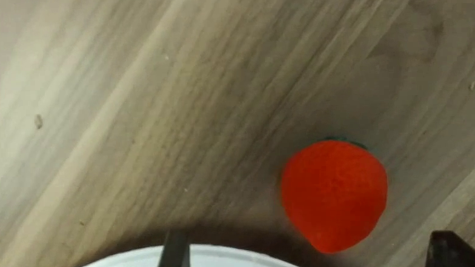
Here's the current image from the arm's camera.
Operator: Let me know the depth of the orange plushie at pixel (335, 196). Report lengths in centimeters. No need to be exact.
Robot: Around 17cm.
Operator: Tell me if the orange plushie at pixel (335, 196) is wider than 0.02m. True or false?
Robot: true
